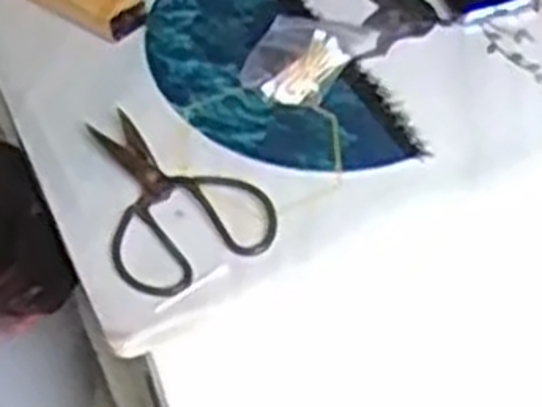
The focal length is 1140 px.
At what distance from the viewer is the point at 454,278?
2.865ft

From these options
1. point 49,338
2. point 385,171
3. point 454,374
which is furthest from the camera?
point 49,338

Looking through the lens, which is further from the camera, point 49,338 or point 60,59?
point 49,338

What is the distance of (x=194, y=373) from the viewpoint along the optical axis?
821 millimetres

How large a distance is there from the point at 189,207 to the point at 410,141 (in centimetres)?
17.7

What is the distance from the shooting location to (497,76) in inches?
34.87

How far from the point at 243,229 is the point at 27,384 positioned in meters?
0.43

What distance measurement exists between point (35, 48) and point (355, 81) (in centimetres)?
28.3

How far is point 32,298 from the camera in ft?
3.38

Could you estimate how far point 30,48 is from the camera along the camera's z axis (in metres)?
1.01

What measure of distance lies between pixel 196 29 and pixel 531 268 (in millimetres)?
359

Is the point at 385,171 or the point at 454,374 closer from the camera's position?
the point at 385,171

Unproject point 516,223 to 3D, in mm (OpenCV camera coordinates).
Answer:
(187, 15, 861)

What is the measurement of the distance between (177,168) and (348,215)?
0.14 meters

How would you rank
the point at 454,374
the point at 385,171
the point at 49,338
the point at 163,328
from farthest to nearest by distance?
the point at 49,338, the point at 454,374, the point at 385,171, the point at 163,328

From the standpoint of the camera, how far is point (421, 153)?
0.85 meters

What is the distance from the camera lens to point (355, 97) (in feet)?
3.03

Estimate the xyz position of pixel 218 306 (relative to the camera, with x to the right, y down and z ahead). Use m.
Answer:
(-0.036, 0.071, 0.785)

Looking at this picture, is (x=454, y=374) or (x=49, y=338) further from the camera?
(x=49, y=338)

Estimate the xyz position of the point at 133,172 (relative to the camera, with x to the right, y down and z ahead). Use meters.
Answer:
(-0.102, -0.023, 0.860)

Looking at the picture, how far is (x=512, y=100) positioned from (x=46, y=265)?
44.1 cm

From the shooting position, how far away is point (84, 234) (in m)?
0.82

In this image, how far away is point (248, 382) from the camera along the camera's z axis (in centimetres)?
85.1
